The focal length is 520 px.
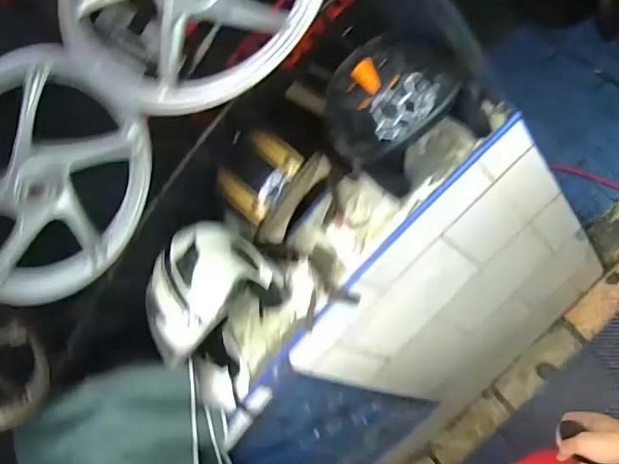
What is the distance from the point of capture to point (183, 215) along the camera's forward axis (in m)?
1.034

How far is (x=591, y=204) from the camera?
1.545 m

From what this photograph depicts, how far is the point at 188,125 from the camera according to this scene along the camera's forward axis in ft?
3.212

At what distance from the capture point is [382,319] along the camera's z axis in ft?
3.444

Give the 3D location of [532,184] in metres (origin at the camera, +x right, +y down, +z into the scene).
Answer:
(0.441, -0.101, 0.971)

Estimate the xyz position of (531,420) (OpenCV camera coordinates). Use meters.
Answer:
(0.655, 0.583, 1.411)

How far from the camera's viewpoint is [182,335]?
2.917 feet

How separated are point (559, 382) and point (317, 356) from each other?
2.893ft

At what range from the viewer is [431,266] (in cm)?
100.2

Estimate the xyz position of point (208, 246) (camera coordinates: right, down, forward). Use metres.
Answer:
(-0.187, 0.023, 0.940)

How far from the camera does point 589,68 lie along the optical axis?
174.4cm

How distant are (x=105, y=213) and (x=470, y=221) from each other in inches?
25.79

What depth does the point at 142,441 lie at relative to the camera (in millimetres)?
977

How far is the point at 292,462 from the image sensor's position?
4.654 ft
